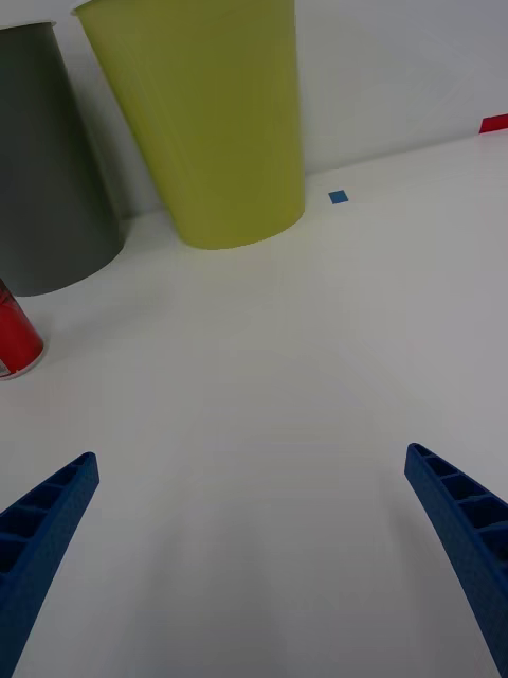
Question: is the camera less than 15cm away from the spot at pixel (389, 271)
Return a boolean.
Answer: False

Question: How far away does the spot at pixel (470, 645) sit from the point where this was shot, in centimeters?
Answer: 15.2cm

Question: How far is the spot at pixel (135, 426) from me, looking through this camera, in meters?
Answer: 0.275m

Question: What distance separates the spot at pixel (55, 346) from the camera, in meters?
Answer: 0.374m

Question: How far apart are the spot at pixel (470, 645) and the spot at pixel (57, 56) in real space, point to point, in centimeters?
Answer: 53.4cm

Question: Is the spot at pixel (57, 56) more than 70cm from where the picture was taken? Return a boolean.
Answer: False

